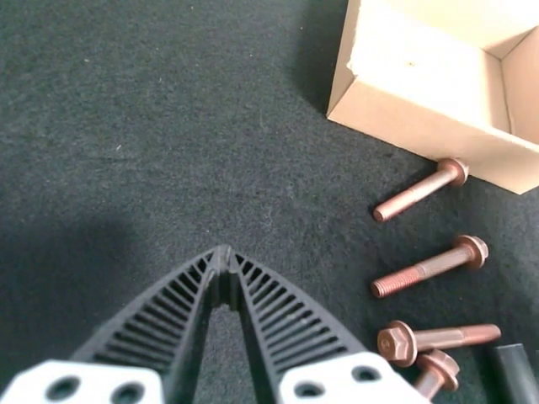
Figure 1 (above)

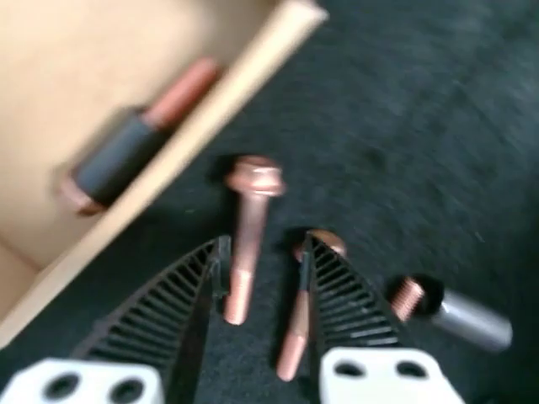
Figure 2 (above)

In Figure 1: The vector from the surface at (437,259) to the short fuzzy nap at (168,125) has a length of 173mm.
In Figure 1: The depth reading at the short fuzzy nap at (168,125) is 226mm.
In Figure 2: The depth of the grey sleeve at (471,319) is 161mm.
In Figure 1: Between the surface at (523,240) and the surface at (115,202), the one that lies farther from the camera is the surface at (523,240).
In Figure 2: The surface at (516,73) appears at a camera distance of 132mm.
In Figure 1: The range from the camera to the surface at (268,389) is 81mm.
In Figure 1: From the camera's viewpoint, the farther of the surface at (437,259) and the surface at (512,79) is the surface at (512,79).
